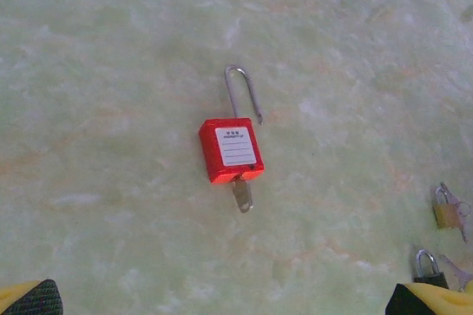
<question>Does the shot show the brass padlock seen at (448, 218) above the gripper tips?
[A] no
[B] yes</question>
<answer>B</answer>
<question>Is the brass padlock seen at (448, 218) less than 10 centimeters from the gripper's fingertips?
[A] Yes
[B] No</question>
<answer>B</answer>
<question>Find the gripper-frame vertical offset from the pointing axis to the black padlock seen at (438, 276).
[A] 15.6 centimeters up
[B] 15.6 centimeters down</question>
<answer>B</answer>
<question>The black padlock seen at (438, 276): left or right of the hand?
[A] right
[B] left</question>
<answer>A</answer>
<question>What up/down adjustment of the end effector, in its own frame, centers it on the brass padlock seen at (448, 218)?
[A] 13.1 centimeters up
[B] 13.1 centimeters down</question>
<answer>B</answer>
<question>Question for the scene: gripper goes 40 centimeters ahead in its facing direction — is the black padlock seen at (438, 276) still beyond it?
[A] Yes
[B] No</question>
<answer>B</answer>
